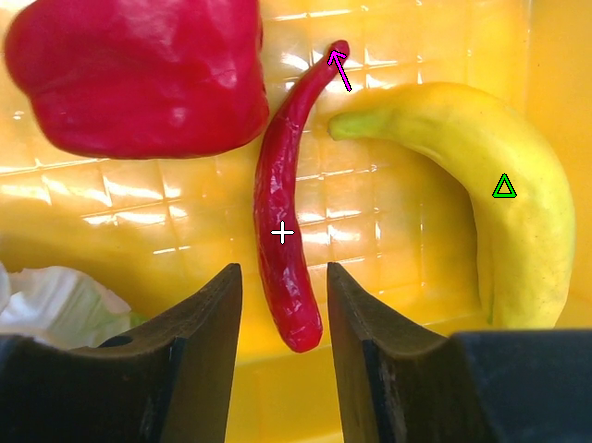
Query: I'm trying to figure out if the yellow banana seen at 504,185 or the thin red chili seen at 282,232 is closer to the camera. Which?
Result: the yellow banana
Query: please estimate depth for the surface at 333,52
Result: 17.2 cm
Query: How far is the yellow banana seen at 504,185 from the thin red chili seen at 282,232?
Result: 9.5 cm
